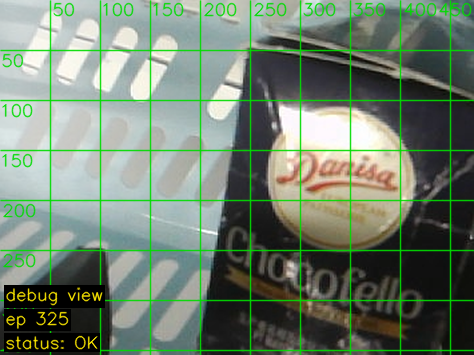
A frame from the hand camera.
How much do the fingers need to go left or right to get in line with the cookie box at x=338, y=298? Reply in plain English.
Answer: 0.010 meters to the right to line up with the cookie box at x=338, y=298.
